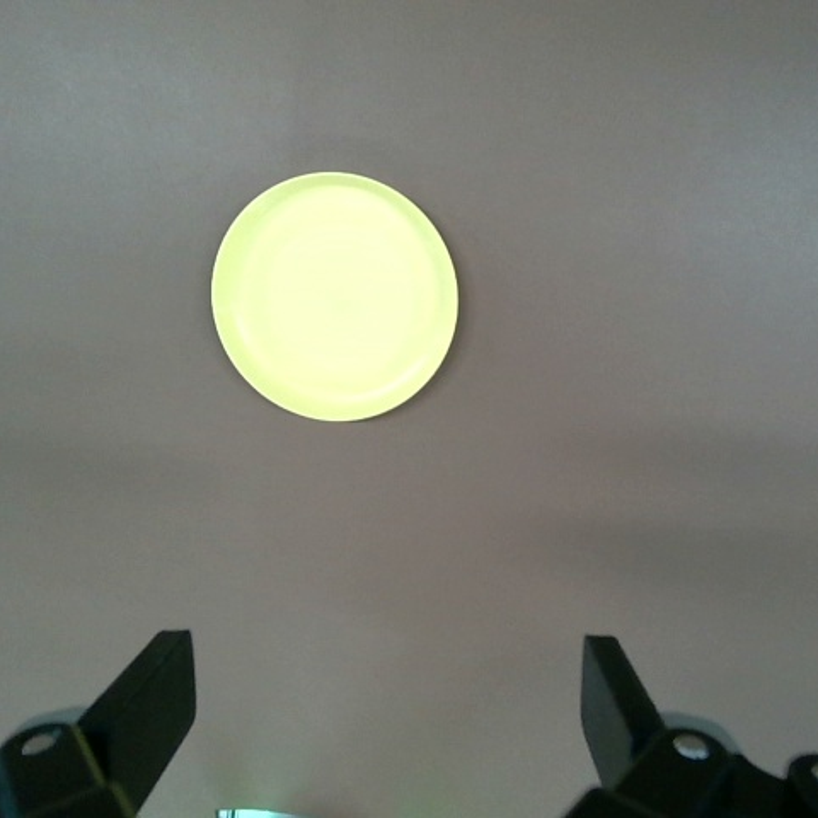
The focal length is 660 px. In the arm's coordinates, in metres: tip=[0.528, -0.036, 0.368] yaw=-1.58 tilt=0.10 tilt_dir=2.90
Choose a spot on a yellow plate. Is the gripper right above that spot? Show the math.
Yellow plate: at (334, 285)
Going straight down, the gripper lands at: (431, 388)
Offset right in the picture ≈ -0.073 m
Offset up in the picture ≈ 0.082 m
Picture right, in the arm's axes = (cos(yaw), sin(yaw)) = (cos(-1.58), sin(-1.58)) = (-0.009, -1.000)
Picture up, in the arm's axes = (-sin(yaw), cos(yaw)) = (1.000, -0.009)
Move = offset right × picture right + offset up × picture up = -0.073 × (-0.009, -1.000) + 0.082 × (1.000, -0.009) = (0.083, 0.072) m
Goal = tip + move = (0.528, -0.036) + (0.083, 0.072) = (0.611, 0.036) m
Length of the move = √(0.083² + 0.072²) = 0.110 m
Lined up (within 0.02 m)? 0.110 ≥ 0.02, so no
